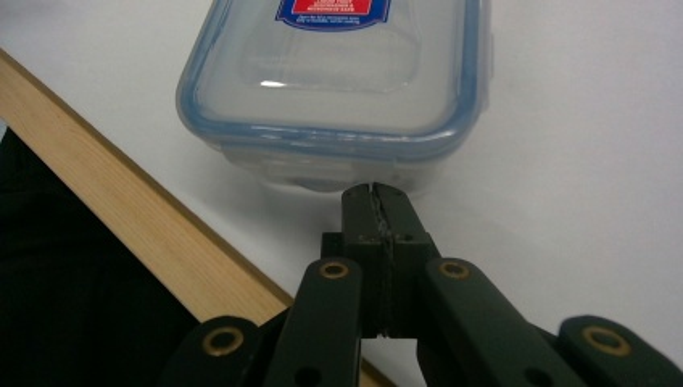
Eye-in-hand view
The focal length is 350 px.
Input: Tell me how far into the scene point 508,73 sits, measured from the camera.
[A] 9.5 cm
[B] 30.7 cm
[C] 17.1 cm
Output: [C] 17.1 cm
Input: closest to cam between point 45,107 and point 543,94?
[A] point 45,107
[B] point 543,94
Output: [B] point 543,94
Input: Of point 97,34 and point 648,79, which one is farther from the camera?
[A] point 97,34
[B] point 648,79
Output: [A] point 97,34
